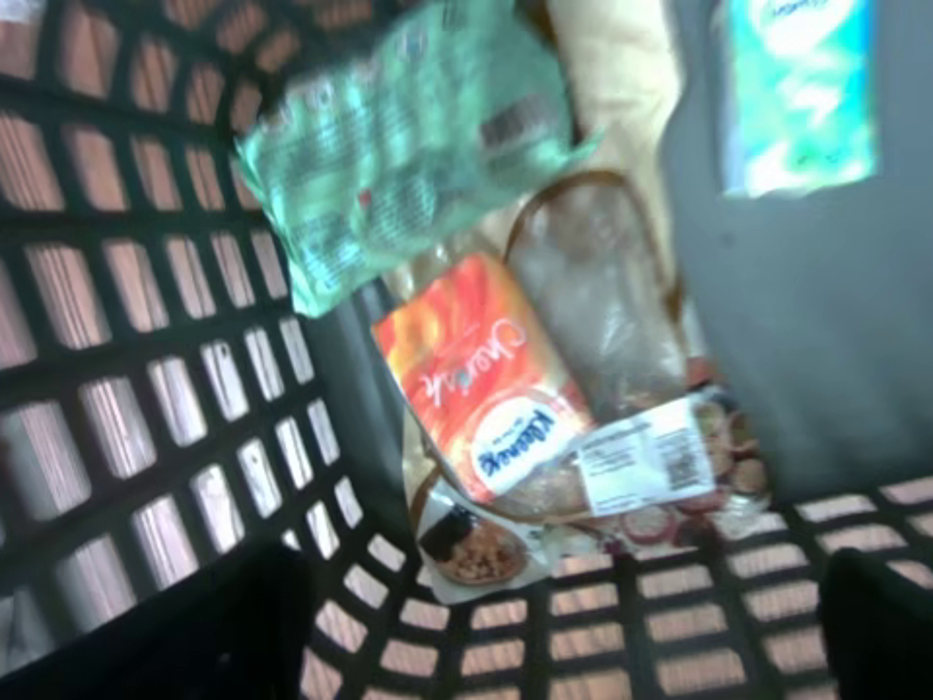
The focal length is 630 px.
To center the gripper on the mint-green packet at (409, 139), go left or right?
Left, no doubt.
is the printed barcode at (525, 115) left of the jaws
Yep.
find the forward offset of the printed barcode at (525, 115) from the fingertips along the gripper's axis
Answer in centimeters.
Looks like 15.0 cm.
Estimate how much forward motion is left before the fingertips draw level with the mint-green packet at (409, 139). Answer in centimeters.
15.7 cm in the pointing direction.
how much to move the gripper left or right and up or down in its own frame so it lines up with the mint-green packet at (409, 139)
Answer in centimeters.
Shift 5.2 cm to the left and 4.2 cm up.
